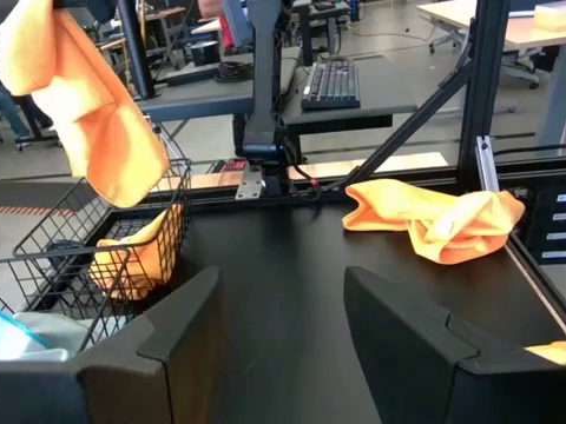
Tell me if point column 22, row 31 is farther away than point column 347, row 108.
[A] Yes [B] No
[B] No
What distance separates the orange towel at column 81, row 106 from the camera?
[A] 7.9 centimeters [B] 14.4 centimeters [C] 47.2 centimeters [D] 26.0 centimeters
[C] 47.2 centimeters
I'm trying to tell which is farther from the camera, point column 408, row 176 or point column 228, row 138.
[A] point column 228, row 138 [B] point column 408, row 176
[A] point column 228, row 138
